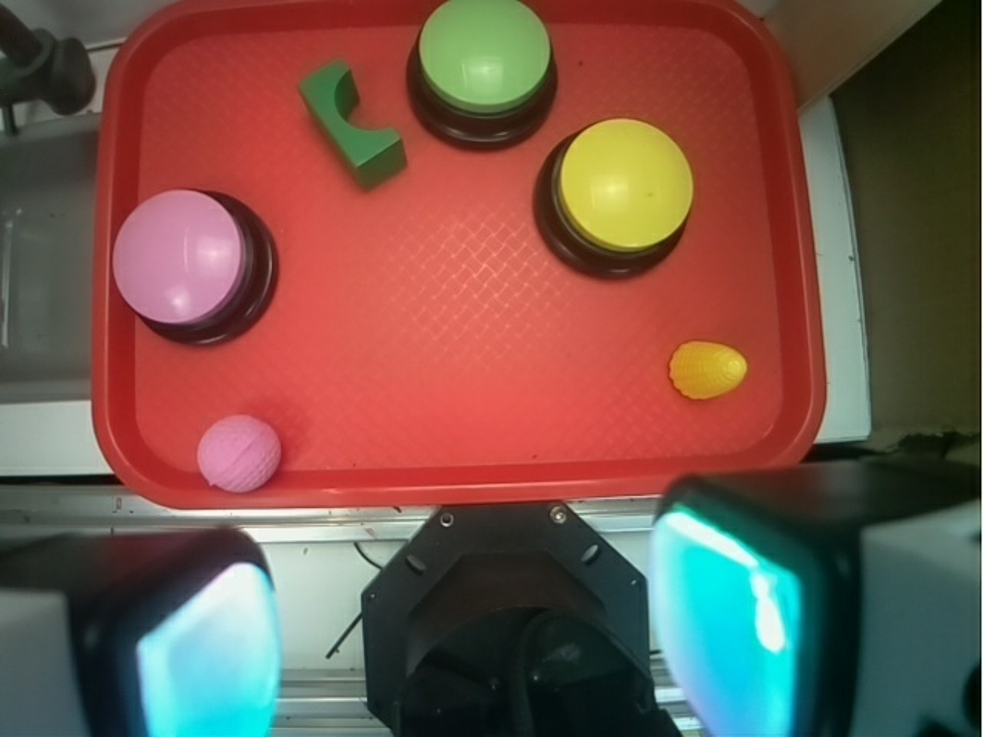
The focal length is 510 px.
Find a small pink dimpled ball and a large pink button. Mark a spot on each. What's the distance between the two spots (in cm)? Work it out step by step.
Small pink dimpled ball: at (240, 453), depth: about 26.4 cm
Large pink button: at (188, 264), depth: about 26.6 cm
Offset across the image: about 10.5 cm
Depth offset = 26.6 - 26.4 = 0.2 cm
Total distance = sqrt(offset across the image^2 + depth offset^2) = sqrt(10.5^2 + 0.2^2) = 10.5 cm
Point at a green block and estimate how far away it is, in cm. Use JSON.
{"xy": [334, 122], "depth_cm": 28.9}
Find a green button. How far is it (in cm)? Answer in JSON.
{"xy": [484, 62], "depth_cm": 29.0}
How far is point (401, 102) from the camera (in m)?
0.32
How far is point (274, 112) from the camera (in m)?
0.32
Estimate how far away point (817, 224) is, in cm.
34.7
